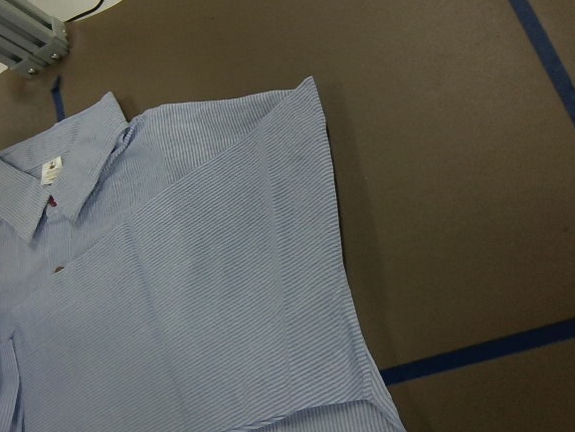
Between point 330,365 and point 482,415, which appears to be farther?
point 330,365

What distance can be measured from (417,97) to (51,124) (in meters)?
0.358

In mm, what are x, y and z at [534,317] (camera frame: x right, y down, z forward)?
(141, 58, 265)

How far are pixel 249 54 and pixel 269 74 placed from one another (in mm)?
29

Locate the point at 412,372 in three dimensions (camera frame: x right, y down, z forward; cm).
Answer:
(7.6, 9.6, 28.4)

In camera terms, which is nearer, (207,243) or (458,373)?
(458,373)

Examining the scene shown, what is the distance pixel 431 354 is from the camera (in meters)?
0.282

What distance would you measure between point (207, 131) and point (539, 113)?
0.801 ft

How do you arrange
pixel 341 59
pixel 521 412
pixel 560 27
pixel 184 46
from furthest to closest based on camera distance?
pixel 184 46 > pixel 341 59 > pixel 560 27 > pixel 521 412

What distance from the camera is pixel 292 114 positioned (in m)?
0.343

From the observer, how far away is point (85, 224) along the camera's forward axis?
1.359 feet

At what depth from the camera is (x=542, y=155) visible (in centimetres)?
27.9

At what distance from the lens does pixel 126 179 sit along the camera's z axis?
0.407 metres

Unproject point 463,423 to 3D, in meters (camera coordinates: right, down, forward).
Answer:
(0.101, 0.119, 0.268)

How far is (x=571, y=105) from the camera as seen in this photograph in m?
0.278

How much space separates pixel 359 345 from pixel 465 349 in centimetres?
6.2

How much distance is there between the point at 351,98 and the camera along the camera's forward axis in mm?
336

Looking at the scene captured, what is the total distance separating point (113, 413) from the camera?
0.357 metres

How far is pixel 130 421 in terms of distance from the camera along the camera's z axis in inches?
13.74

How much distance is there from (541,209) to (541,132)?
48mm

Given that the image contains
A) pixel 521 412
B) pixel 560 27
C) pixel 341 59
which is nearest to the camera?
pixel 521 412
